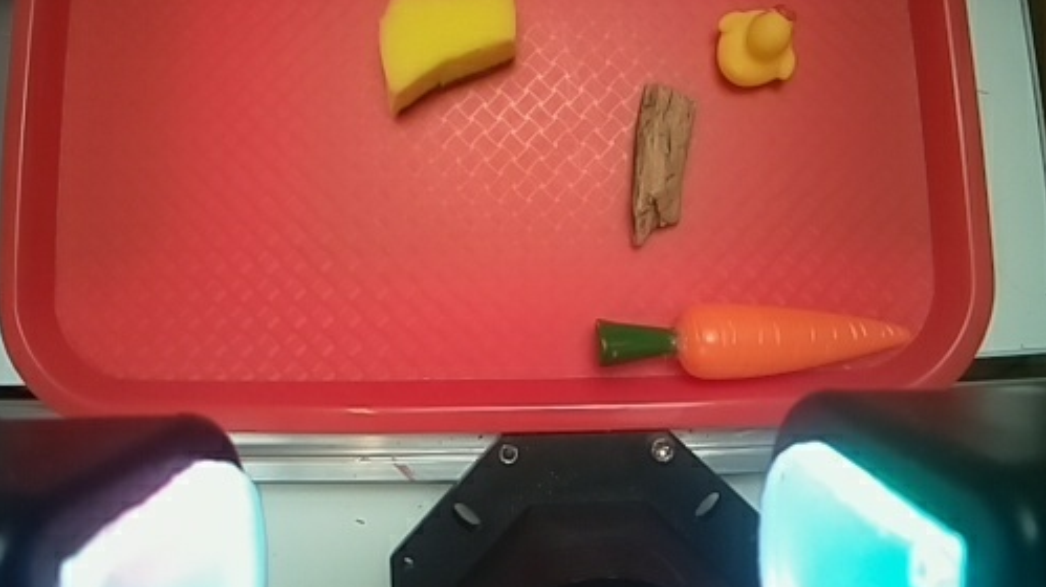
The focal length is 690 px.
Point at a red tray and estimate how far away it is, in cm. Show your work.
Position in the image: (483, 344)
Edge pixels: (13, 87), (969, 75)
Span in the image = √((969 - 13)² + (87 - 75)²) = 956 px
Physical span ≈ 41.1 cm
Depth = focal length · physical span / span in the image = 690 · 41.1 / 956 = 29.7 cm
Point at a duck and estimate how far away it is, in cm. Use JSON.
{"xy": [753, 49], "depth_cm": 28.2}
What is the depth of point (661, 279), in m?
0.29
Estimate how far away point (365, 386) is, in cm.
28.3
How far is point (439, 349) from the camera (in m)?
0.29
